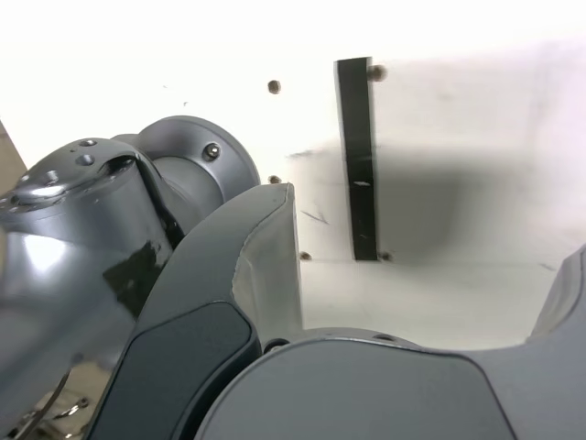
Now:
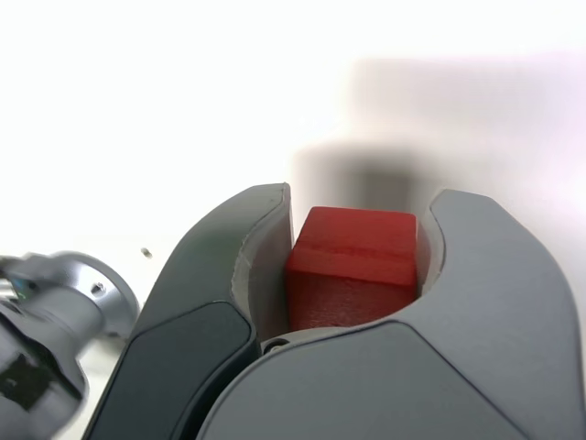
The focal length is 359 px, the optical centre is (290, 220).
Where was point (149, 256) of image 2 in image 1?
[277, 90]
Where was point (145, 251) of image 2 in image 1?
[273, 85]
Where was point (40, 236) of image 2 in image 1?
[127, 101]
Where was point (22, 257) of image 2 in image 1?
[106, 140]
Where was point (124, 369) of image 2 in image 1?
on the gripper
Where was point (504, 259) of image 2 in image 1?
out of view
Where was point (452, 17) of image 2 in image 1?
out of view
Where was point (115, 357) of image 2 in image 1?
hidden
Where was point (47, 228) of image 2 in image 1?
[134, 84]
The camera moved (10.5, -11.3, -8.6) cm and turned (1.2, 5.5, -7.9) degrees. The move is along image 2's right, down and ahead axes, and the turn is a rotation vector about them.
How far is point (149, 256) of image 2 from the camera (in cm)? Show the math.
In image 1: (277, 90)
Lens distortion: small
Corrected for the turn = (277, 90) rotated by (-1.2, -5.5, 7.9) degrees = (260, 95)
Disparity in y = 95 - 256 = -161 px
Pixels from centre = 95 - 220 = -125 px
Depth = (focal length · move down - pixels from centre · move ahead) / disparity = (359 · (-11.3) - (-125) · (-8.6)) / (-161) = (-4056.7 - 1075) / (-161) = -5131.7 / (-161) = 31.9 cm
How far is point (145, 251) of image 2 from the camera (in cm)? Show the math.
In image 1: (273, 85)
Lens distortion: small
Corrected for the turn = (273, 85) rotated by (-1.2, -5.5, 7.9) degrees = (257, 89)
Disparity in y = 89 - 251 = -162 px
Pixels from centre = 89 - 220 = -131 px
Depth = (focal length · move down - pixels from centre · move ahead) / disparity = (359 · (-11.3) - (-131) · (-8.6)) / (-162) = (-4056.7 - 1126.6) / (-162) = -5183.3 / (-162) = 32.0 cm
